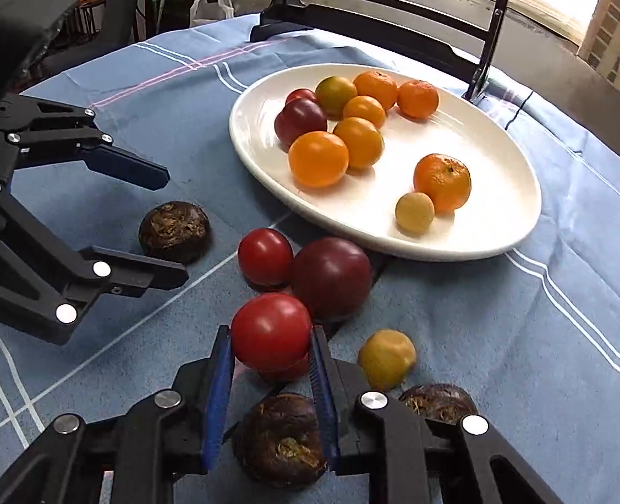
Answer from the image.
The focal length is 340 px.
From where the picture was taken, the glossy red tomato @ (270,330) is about 4.3 in away.
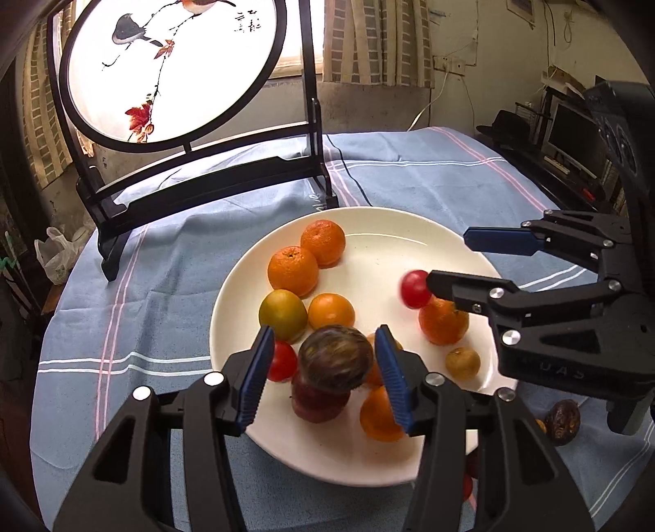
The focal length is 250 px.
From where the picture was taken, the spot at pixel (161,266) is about 10.5 in away.
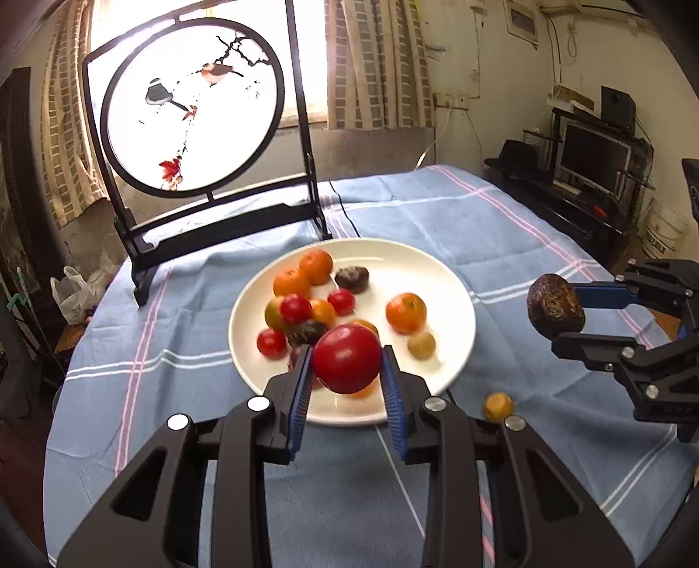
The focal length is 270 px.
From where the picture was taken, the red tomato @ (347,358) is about 4.1 in away.
